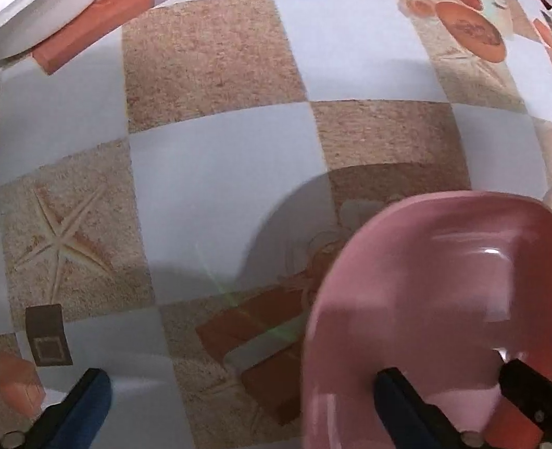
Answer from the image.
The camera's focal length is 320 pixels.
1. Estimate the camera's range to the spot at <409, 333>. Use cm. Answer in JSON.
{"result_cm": 10.9}
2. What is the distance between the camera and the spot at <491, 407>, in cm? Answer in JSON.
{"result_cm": 11.4}
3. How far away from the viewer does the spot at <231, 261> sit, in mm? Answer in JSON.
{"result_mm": 102}
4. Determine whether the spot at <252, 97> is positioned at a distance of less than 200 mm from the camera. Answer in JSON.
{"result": true}
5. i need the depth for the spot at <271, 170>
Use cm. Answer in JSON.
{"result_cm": 10.6}
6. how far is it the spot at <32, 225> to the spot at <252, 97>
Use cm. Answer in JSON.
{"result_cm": 9.1}
